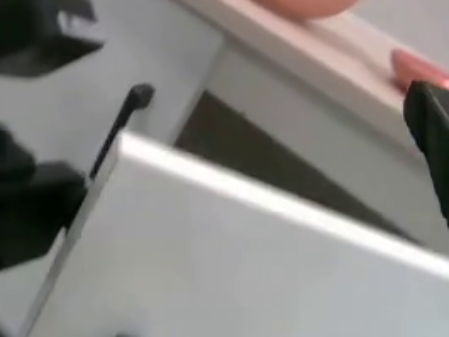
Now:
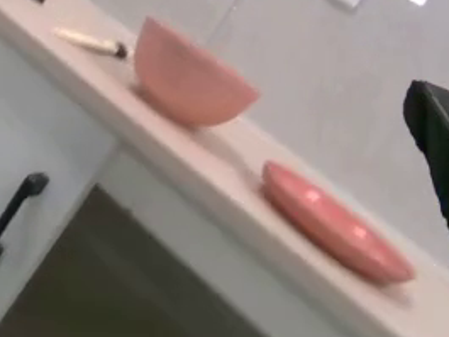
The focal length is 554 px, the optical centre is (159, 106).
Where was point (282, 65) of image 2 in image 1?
out of view
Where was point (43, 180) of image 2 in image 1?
[148, 91]
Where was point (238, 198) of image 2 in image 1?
[368, 88]
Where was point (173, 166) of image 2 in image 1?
[290, 59]
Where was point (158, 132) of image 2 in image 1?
[269, 26]
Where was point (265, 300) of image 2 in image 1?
[408, 196]
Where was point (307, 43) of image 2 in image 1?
out of view
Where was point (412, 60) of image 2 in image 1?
out of view
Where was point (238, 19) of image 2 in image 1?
out of view
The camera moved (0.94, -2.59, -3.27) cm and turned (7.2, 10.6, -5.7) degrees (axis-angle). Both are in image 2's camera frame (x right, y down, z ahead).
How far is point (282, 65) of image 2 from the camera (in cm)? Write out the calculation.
Match in image 1: out of view, so can't triangulate
Depth ~ 100.8 cm
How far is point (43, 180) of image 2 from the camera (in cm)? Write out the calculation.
Match in image 1: (148, 91)
Lens distortion: small
Corrected for the turn = (148, 91) rotated by (-7.2, -10.6, 5.7) degrees = (42, 155)
Parallax in y = 155 - 180 = -25 px
Pixels from centre = 155 - 106 = 49 px
Depth = (focal length * move down - pixels from centre * move ahead) / parallax = (554 * (-2.59) - 49 * (-3.27)) / (-25) = (-1434.86 - (-160.23)) / (-25) = -1274.63 / (-25) = 51.0 cm
